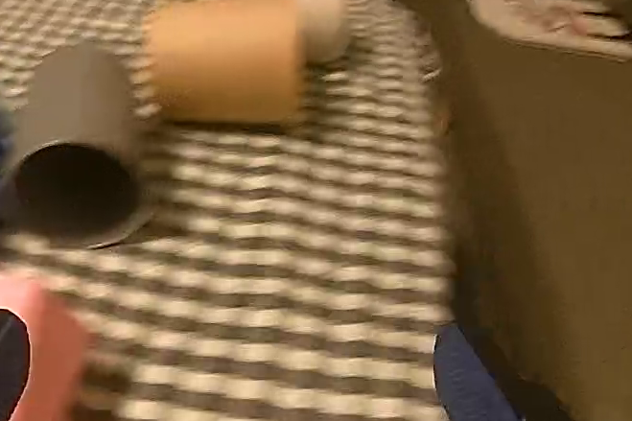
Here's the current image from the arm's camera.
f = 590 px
Input: From the camera's view, does putting your hand on the left side of the brown paper cup at (225, 61) and pushing move the brown paper cup at (225, 61) toward the gray cup at (71, 186)?
A) no B) yes
Output: A
Input: If a divider were set up midway between the brown paper cup at (225, 61) and the gray cup at (71, 186), which compartment would the brown paper cup at (225, 61) end up in, from the camera's view: right or left?
A) left B) right
Output: B
